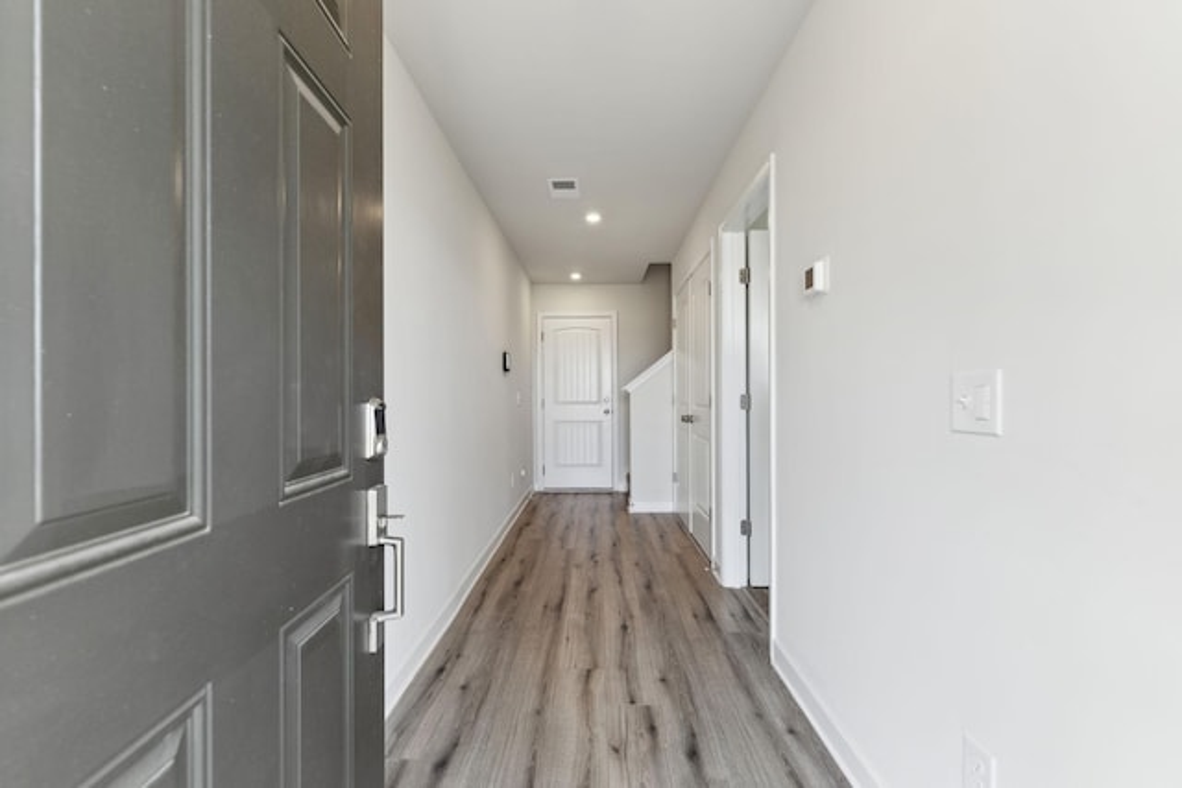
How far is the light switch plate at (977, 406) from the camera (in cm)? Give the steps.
Edge pixels: (976, 369), (976, 434)
True size ≈ 12.5 cm
Size in pixels = 434 − 369 = 65 px
Focal length ≈ 590 px
Distance from the camera = focal length × true size / size in pixels = 590 × 12.5 / 65 = 113.5 cm
